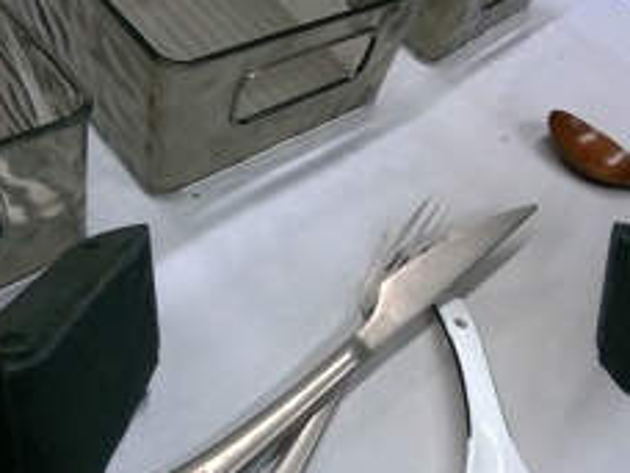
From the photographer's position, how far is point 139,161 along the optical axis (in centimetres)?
25.5

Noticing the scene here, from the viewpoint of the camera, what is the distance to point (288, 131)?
11.67 inches

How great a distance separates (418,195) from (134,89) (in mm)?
152

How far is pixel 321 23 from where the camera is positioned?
24.2cm

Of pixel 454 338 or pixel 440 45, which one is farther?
pixel 440 45

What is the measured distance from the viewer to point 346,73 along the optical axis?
12.52 inches

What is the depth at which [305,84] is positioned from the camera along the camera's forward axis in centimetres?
32.4

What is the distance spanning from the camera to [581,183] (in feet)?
1.15

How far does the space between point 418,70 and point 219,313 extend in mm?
214

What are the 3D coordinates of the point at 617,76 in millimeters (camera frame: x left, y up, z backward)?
(-226, 120, -436)

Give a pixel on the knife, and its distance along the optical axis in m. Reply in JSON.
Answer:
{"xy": [410, 286], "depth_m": 0.256}

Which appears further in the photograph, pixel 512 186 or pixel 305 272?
pixel 512 186

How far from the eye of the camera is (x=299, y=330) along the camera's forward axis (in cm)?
24.8

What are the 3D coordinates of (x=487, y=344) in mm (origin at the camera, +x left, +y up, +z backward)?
(-78, -48, -269)

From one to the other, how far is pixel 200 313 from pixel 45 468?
17.3cm

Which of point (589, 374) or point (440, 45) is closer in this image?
point (589, 374)

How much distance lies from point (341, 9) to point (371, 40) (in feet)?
0.19

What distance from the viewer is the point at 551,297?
29.4 centimetres
